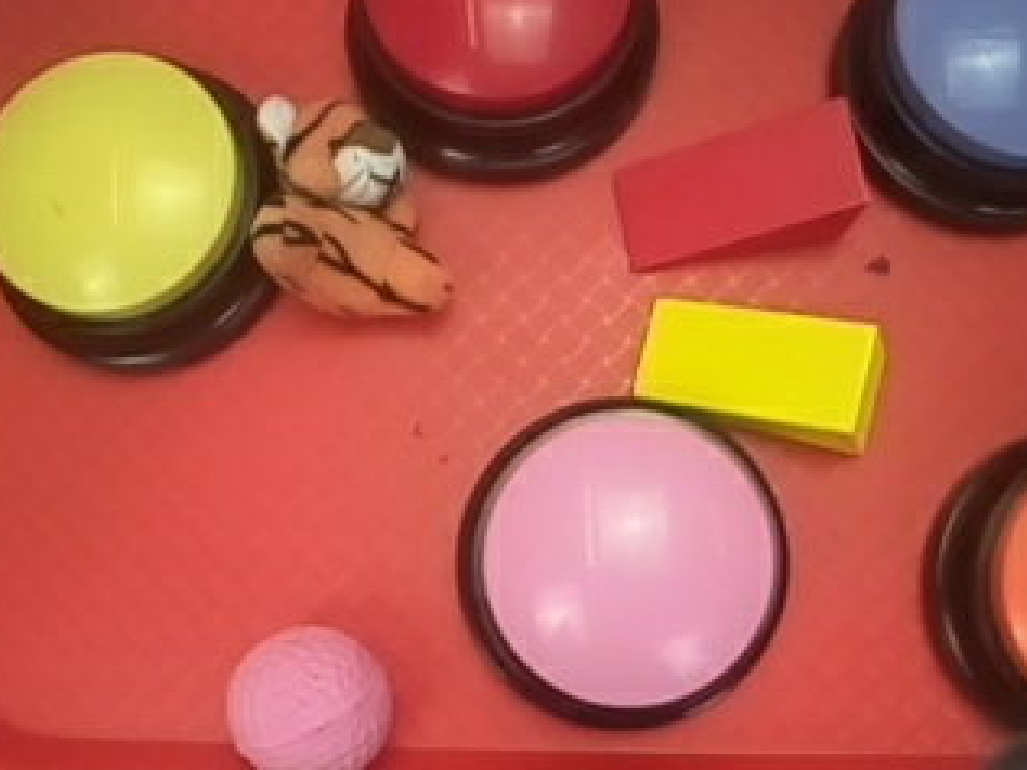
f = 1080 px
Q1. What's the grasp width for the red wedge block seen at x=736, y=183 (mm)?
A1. Looks like 33 mm.

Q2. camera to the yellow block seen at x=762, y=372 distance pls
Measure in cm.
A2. It's roughly 28.5 cm from the lens.

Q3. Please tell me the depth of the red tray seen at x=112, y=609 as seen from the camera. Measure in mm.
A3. 296 mm or so.

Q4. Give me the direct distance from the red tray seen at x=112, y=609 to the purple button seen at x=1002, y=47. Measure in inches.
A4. About 11.1 in.

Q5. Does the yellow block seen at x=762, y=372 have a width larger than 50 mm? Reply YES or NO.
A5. NO

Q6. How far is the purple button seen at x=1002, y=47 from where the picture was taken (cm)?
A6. It's about 27.2 cm away.

